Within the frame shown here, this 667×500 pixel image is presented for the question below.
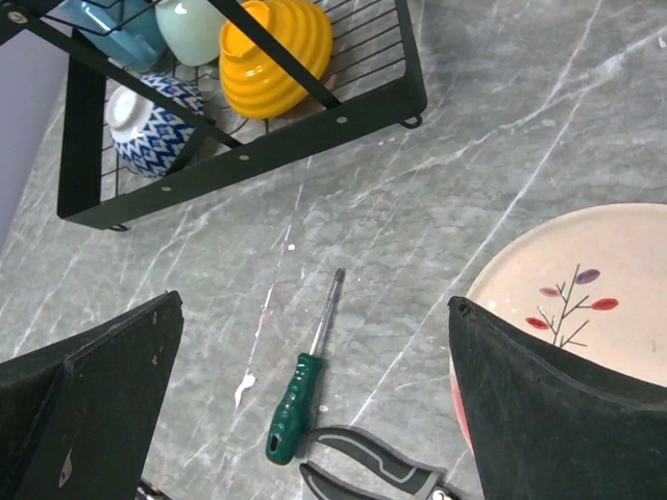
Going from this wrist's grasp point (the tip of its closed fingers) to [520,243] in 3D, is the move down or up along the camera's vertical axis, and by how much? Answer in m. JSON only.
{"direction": "up", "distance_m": 0.023}

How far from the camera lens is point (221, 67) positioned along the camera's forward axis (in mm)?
425

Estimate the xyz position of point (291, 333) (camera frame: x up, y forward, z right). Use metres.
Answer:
(-0.073, 0.394, -0.037)

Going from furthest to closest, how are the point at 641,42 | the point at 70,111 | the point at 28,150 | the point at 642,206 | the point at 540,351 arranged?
the point at 28,150 → the point at 70,111 → the point at 641,42 → the point at 642,206 → the point at 540,351

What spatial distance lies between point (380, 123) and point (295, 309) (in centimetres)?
17.3

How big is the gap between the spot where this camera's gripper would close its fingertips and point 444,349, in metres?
0.207

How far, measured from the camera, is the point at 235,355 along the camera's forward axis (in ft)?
1.371

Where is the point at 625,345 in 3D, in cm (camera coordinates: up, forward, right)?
(-5.7, 27.2, 17.6)

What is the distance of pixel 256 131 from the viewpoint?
45.9cm

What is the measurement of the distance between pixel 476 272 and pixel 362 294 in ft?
0.303

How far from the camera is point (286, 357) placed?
1.282 ft

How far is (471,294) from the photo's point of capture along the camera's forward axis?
0.314 meters

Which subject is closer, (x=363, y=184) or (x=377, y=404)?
(x=377, y=404)

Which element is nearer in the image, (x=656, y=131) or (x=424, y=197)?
(x=656, y=131)

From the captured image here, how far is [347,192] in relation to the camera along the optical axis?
1.308ft

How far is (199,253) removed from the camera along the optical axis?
0.469 meters

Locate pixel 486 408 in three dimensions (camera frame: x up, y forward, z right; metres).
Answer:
(-0.039, 0.111, 0.038)

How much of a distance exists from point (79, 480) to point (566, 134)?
1.124ft

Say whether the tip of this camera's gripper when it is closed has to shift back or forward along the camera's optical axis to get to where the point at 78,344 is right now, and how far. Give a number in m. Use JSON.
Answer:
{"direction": "back", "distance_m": 0.052}

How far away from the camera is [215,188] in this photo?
0.441 metres

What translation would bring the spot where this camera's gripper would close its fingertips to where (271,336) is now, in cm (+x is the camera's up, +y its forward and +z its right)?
(-5.9, 25.4, -4.8)

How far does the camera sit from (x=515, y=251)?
1.018 feet

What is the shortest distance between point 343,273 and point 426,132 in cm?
13.6

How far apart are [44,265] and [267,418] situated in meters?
0.422

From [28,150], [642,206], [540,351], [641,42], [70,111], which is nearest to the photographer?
[540,351]

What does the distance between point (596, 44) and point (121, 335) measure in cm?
36.7
